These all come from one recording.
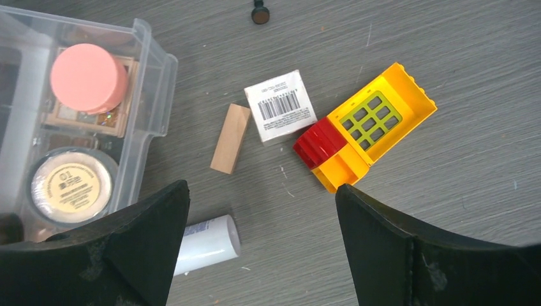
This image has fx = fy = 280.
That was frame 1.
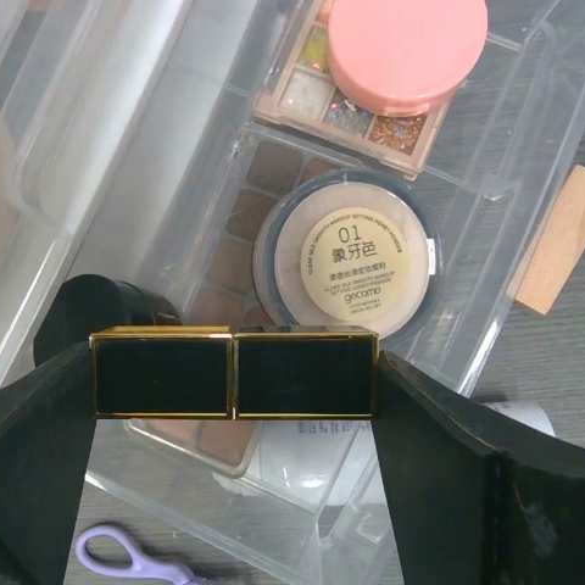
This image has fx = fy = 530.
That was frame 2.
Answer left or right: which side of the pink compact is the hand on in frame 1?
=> Right
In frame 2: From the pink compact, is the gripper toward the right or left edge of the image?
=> Left
